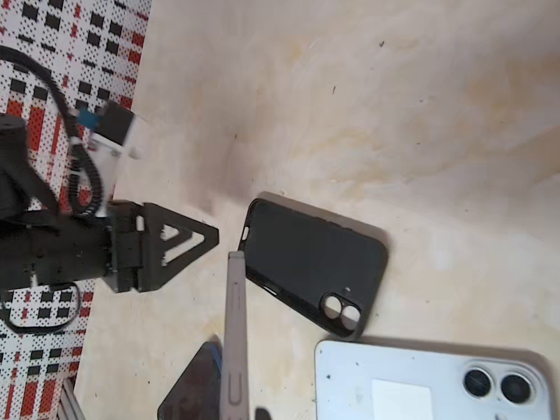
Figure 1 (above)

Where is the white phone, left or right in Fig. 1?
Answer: Right.
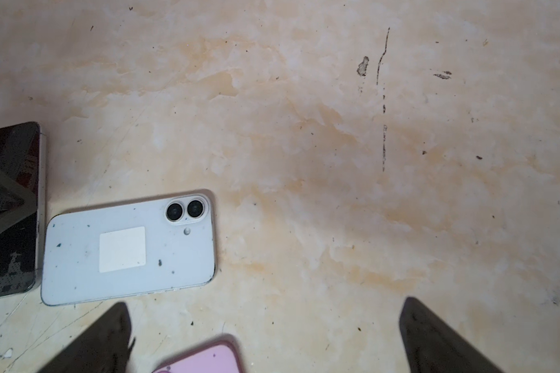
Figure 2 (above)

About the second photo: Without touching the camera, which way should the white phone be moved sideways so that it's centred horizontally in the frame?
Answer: Right.
